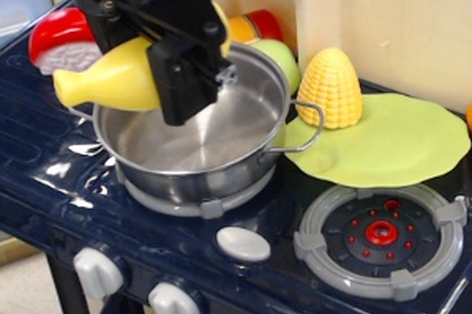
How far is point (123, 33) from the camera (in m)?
0.44
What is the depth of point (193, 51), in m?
0.41
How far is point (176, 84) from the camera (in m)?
0.41
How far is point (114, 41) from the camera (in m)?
0.44
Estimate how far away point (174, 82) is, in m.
0.41
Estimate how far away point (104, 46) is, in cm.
43.9
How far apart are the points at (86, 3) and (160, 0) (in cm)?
4.5
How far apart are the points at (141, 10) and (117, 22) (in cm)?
4.4
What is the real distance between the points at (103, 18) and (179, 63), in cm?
5.0
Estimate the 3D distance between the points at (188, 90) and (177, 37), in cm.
3.7
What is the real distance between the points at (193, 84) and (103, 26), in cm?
4.7
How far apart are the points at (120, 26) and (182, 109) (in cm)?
5.0
